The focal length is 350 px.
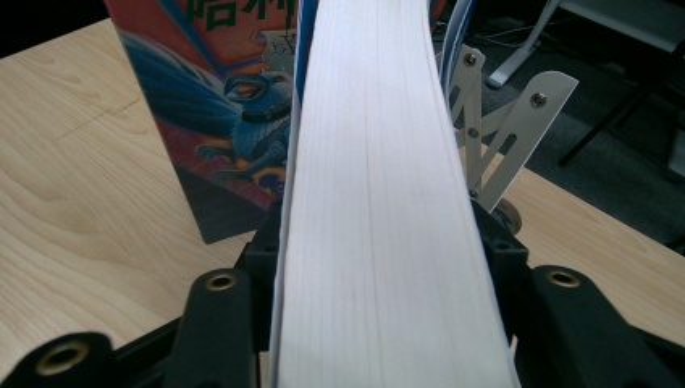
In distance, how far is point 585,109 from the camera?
5.004 feet

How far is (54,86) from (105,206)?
0.184 m

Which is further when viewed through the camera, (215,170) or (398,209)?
(215,170)

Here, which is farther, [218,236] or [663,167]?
[663,167]

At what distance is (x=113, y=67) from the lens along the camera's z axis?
1.369ft

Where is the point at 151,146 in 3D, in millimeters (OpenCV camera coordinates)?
(-195, -50, 358)

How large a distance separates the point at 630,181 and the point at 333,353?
5.449ft

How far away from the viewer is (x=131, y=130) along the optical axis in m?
0.368

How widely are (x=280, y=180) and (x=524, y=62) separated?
1757 millimetres

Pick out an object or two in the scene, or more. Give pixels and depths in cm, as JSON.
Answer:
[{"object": "white metal bookend", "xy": [506, 128], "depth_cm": 25.9}]

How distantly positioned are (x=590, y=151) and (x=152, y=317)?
1606 millimetres

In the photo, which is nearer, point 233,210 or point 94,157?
point 233,210

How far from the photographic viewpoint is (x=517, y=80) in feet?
5.200

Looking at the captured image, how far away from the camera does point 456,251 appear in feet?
0.235

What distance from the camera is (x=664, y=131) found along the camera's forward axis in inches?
58.29

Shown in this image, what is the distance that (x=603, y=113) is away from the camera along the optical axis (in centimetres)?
152.0

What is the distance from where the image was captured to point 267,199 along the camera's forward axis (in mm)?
295

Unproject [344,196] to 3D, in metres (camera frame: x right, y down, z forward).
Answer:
(0.001, 0.000, 0.079)
